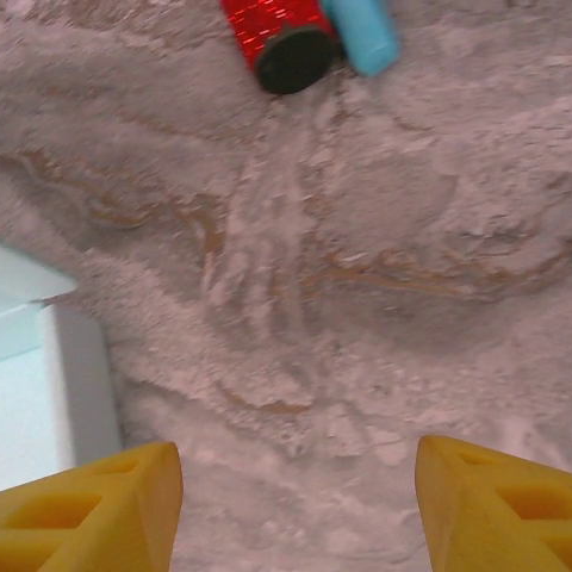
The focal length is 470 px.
If x were measured leftward from the right edge, which of the box at (x=12, y=398) and the image centre would have the higher x, the centre or the object? -> the object
Splitting the image down the middle and listing items per half, on which half's list, right or left, does the box at (x=12, y=398) appear? -> left
